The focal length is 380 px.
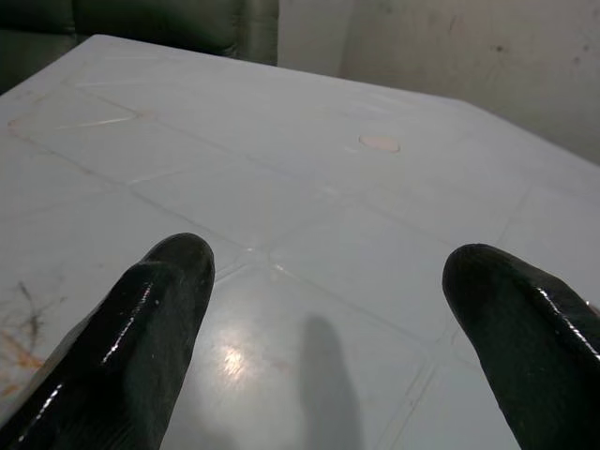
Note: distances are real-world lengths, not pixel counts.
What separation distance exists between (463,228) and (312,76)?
53.2 centimetres

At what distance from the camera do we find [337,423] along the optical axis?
14.3 cm

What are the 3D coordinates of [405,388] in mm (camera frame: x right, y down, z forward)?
(44, 71, 162)

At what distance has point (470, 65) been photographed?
3.139ft

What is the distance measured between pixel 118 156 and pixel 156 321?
25.8 cm

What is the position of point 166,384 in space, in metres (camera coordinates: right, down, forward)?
(-0.027, 0.031, 0.072)

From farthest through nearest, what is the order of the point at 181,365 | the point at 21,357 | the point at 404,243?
the point at 404,243, the point at 21,357, the point at 181,365

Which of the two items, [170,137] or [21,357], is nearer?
[21,357]

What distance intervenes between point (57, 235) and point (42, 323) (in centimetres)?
6.2

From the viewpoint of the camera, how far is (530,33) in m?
0.849

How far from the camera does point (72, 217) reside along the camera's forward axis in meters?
0.214

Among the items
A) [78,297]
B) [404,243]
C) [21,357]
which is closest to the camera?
[21,357]

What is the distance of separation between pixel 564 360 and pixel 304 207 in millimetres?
222

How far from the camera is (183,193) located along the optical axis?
260 mm

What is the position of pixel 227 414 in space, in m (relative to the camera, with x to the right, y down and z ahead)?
(-0.028, 0.070, 0.137)

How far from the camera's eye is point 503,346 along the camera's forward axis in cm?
7.7

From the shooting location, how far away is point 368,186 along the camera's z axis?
1.095 ft

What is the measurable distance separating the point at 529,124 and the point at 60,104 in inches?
35.57

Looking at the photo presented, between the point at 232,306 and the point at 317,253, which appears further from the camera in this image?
the point at 317,253

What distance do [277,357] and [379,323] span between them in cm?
5.8

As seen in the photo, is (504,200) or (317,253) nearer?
(317,253)

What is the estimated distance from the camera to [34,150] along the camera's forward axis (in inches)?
10.53

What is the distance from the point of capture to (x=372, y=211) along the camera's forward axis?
0.964 feet
